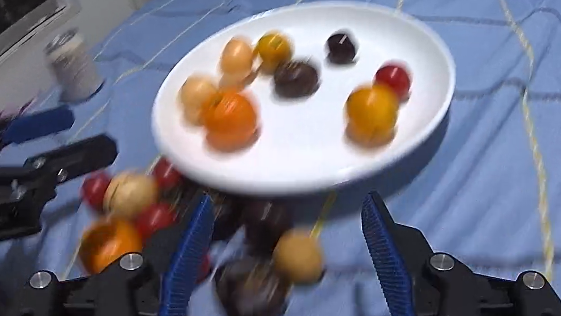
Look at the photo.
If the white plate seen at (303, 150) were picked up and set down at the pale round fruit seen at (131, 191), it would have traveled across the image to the left.
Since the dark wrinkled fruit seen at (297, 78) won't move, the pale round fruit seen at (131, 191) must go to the right in the image to meet it.
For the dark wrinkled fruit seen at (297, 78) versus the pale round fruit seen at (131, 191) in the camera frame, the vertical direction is up.
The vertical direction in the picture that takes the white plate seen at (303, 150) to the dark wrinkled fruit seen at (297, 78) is up.
